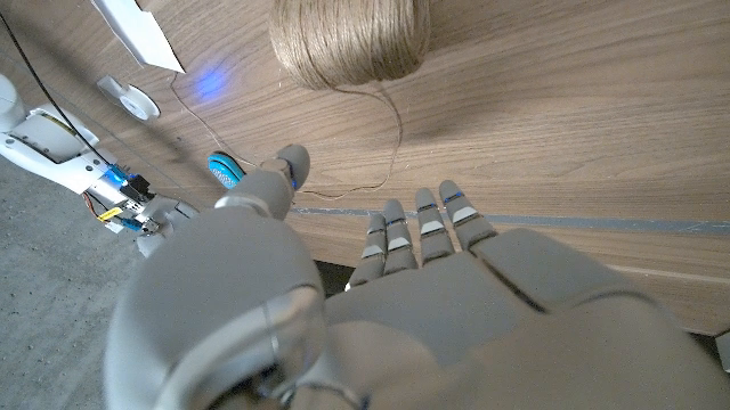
In camera coordinates, the spool @ 348,40 has a depth of 16.5 centimetres.
The camera is separated from the surface at 203,71 by 33.1 centimetres.
Comparing the surface at 122,27 and the surface at 413,52, the smaller distance from the camera belongs to the surface at 413,52.
In this photo, of the surface at 84,172 and the surface at 58,388, the one closer to the camera is the surface at 84,172.
The surface at 179,116 has a depth from the camera of 43.6 centimetres.
The straight-line distance between the surface at 84,172 and the spool @ 348,40 is 46.3 centimetres.
The actual distance between the surface at 179,116 and the surface at 96,172 is close to 14.2 centimetres.
The surface at 96,172 is at a depth of 38.9 centimetres.
